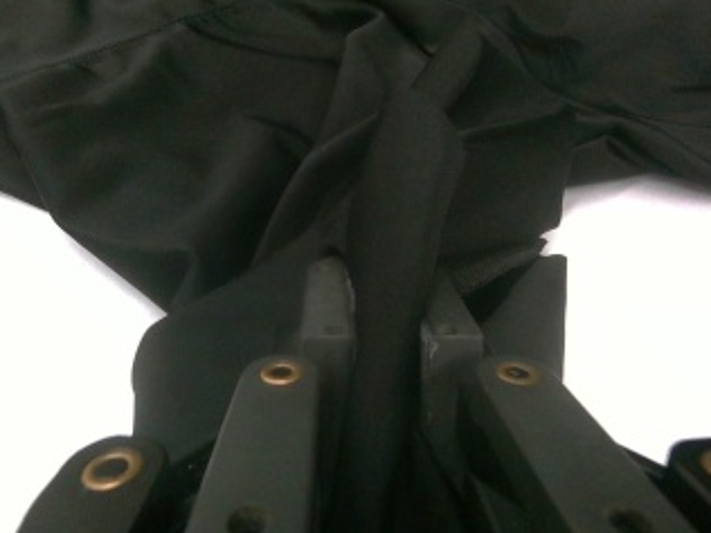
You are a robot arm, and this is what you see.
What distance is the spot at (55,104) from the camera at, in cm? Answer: 15.8cm
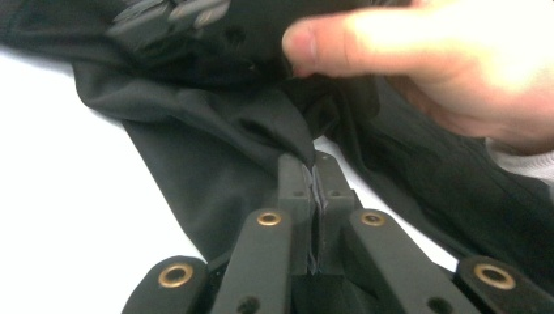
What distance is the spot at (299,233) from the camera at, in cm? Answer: 7.9cm
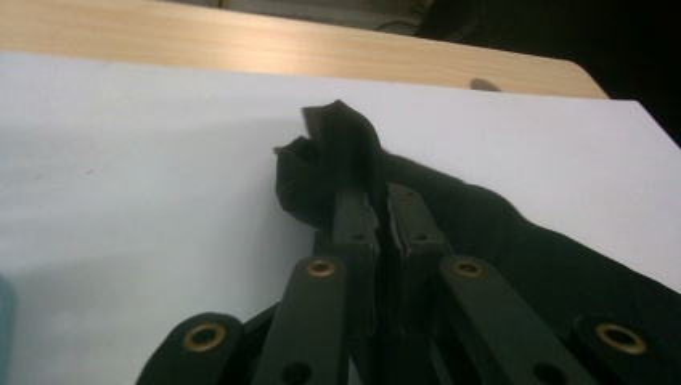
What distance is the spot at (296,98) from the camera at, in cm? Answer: 24.6cm
